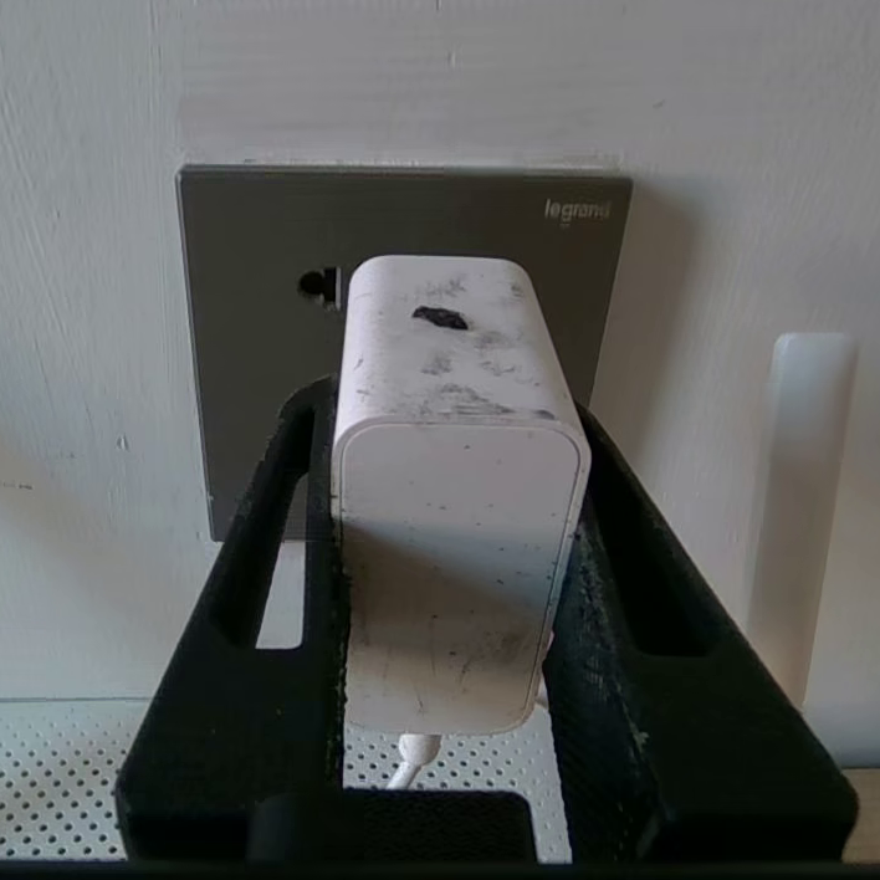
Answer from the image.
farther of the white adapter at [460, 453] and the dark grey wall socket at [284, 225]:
dark grey wall socket
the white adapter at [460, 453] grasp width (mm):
29
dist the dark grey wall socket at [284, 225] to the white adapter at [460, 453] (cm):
8
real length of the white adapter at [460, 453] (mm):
70
